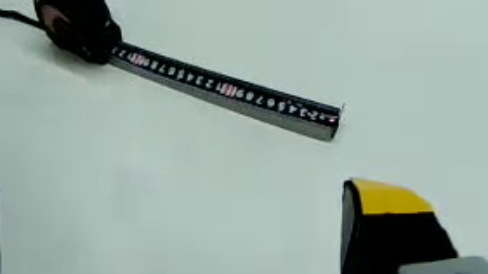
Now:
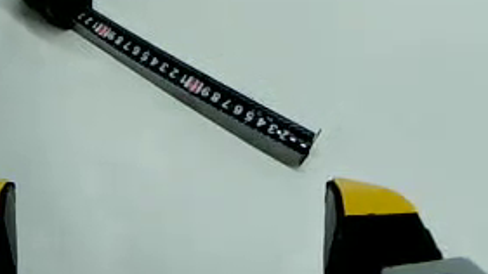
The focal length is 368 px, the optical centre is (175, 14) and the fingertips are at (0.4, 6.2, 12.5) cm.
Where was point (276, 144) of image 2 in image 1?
[308, 124]
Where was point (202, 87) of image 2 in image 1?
[236, 90]
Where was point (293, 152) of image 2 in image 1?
[324, 128]
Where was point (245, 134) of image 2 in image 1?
[279, 121]
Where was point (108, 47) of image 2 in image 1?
[145, 73]
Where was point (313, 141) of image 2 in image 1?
[340, 115]
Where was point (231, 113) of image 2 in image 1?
[266, 106]
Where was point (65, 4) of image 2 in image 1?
[99, 41]
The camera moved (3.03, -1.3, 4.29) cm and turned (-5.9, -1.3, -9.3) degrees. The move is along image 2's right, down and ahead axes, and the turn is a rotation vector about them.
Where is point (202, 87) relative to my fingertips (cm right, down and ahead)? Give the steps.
Same point in image 1: (236, 90)
Lens distortion: small
Without the rotation = (236, 90) rotated by (5.9, 1.3, 9.3) degrees = (234, 61)
Disparity in x = 234 − 202 = 32 px
Pixels from centre = 234 − 175 = 59 px
Depth = (focal length × move right − pixels from centre × move ahead) / disparity = (368 × 3.03 − 59 × 4.29) / 32 = (1115.04 − 253.11) / 32 = 861.93 / 32 = 26.9 cm
Right of the camera = (x − centre x) × depth / focal length = (202 − 175) × 26.9 / 368 = 2.0 cm
Down from the camera = (y − centre y) × depth / focal length = (87 − 14) × 26.9 / 368 = 5.3 cm
Offset = (right, down, depth) − fingertips = (2.0, 5.3, 26.9) − (0.4, 6.2, 12.5) = (1.6, -0.9, 14.4) cm
Between the fingers? no
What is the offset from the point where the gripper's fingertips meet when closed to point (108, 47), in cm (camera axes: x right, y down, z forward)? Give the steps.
Same point in image 1: (145, 73)
Lens distortion: small
Without the rotation = (145, 73) rotated by (5.9, 1.3, 9.3) degrees = (148, 30)
Disparity in x = 148 − 108 = 40 px
Pixels from centre = 148 − 175 = -27 px
Depth = (focal length × move right − pixels from centre × move ahead) / disparity = (368 × 3.03 − (-27) × 4.29) / 40 = (1115.04 − (-115.83)) / 40 = 1230.87 / 40 = 30.8 cm
Right of the camera = (x − centre x) × depth / focal length = (108 − 175) × 30.8 / 368 = -5.6 cm
Down from the camera = (y − centre y) × depth / focal length = (47 − 14) × 30.8 / 368 = 2.8 cm
Offset = (right, down, depth) − fingertips = (-5.6, 2.8, 30.8) − (0.4, 6.2, 12.5) = (-6.0, -3.4, 18.3) cm
Between the fingers? no
